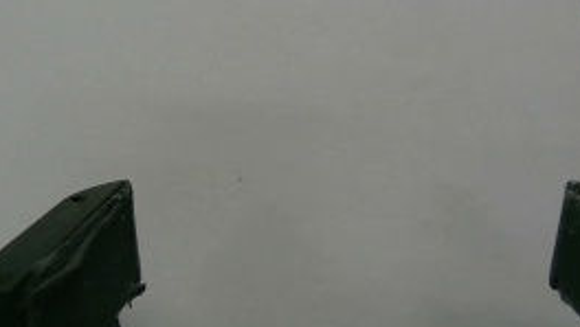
For the spot at pixel column 453, row 73 versus the spot at pixel column 269, row 222, the deeper object is the spot at pixel column 453, row 73.
In the depth comparison of the spot at pixel column 328, row 196 and the spot at pixel column 506, row 44, the closer one is the spot at pixel column 328, row 196.
Of the spot at pixel column 447, row 7 and the spot at pixel column 183, row 275, the more remote from the camera is the spot at pixel column 447, row 7.
The distance between the lens and the spot at pixel column 31, row 62 is 169 mm.
The distance from the spot at pixel column 447, row 7 to the spot at pixel column 328, row 196 is 105 mm.
